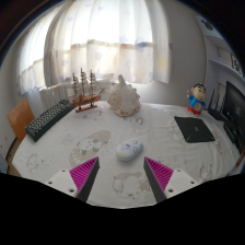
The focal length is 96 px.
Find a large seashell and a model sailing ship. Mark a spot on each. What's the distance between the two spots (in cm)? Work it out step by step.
Large seashell: at (124, 101), depth ≈ 45.7 cm
Model sailing ship: at (85, 94), depth ≈ 49.0 cm
Difference across the image ≈ 21.8 cm
Depth difference = 49.0 - 45.7 = 3.3 cm
Distance = √(difference across the image² + depth difference²) = √(21.8² + 3.3²) = 22.0 cm
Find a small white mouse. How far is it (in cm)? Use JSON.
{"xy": [130, 149], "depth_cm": 28.4}
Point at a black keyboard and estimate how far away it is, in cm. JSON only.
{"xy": [47, 119], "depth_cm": 36.2}
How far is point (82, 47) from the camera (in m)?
0.54
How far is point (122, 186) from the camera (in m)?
0.21
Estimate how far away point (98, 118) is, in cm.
45.7
